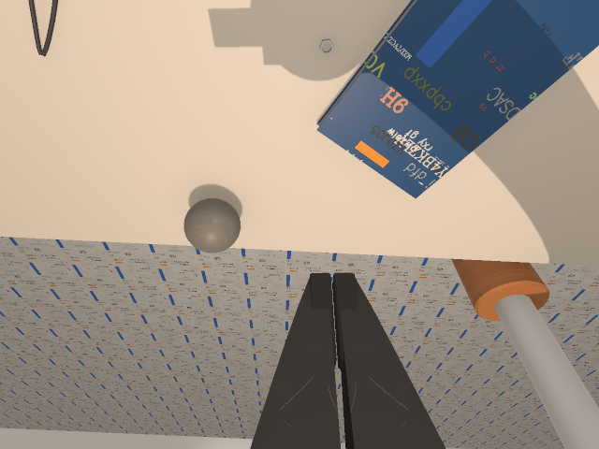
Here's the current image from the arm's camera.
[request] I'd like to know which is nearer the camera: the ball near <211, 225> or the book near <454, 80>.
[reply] the book
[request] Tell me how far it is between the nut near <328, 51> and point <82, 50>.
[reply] 192 millimetres
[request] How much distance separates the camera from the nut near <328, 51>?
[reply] 234 millimetres
